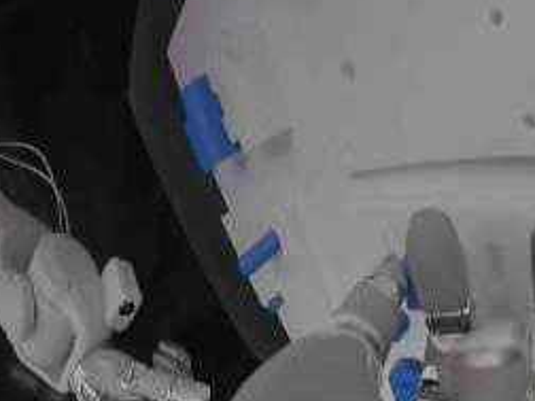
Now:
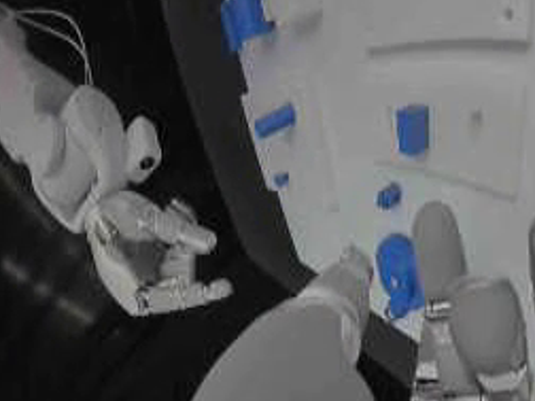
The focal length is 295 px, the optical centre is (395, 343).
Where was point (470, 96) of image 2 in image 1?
[485, 224]
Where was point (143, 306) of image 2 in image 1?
out of view
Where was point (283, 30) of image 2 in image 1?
[251, 151]
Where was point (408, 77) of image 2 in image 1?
[405, 204]
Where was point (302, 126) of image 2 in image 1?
[288, 256]
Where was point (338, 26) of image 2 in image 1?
[313, 146]
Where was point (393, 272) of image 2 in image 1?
out of view
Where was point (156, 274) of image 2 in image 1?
out of view
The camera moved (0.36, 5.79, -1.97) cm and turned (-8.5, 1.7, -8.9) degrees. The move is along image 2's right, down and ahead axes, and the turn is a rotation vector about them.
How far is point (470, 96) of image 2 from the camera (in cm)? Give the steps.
Match in image 1: (485, 224)
Lens distortion: too large to triangulate
Depth by eye ≈ 14.6 cm
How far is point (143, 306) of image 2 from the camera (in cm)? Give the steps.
Match in image 1: out of view, so can't triangulate
Depth by eye ≈ 23.7 cm
